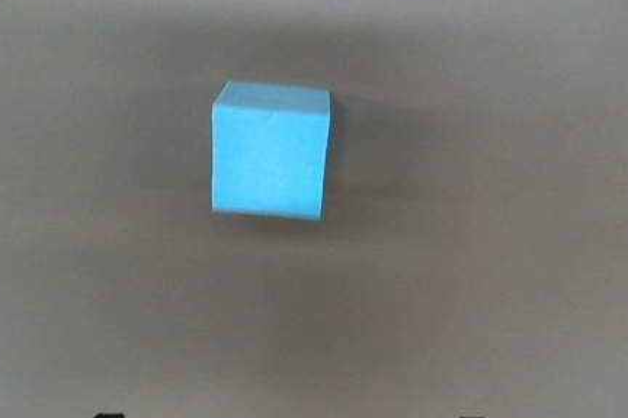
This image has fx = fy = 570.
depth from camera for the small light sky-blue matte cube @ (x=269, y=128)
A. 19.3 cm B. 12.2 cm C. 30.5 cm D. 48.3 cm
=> C
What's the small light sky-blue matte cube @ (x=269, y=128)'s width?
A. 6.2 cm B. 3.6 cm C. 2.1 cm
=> A
